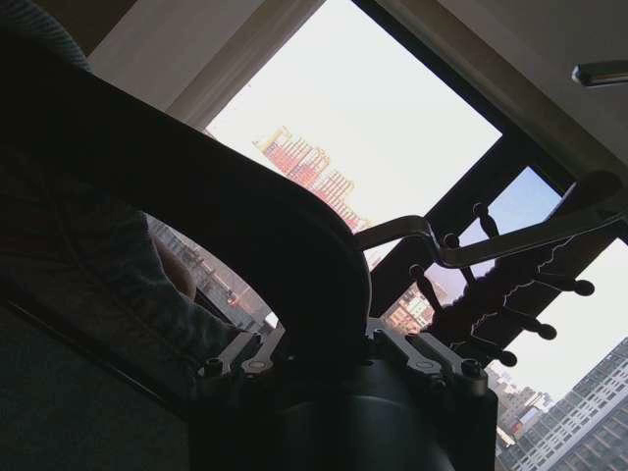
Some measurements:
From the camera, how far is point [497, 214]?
Looks like 1.903 meters.

